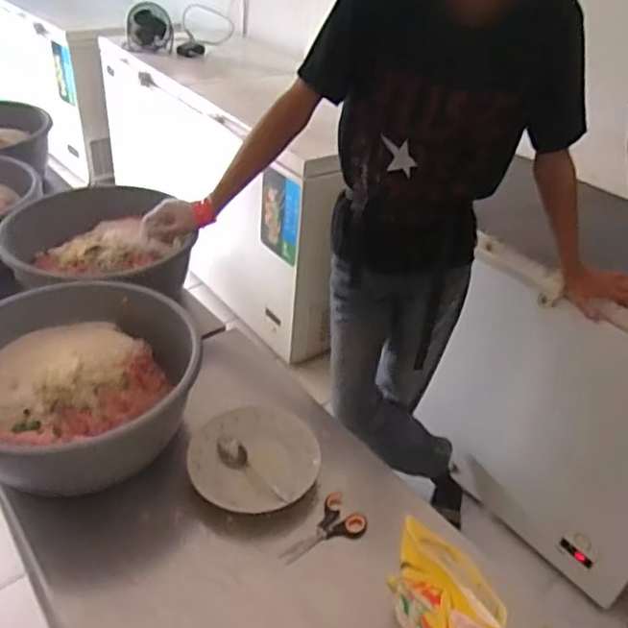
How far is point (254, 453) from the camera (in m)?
0.919
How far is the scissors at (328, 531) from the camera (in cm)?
85.3
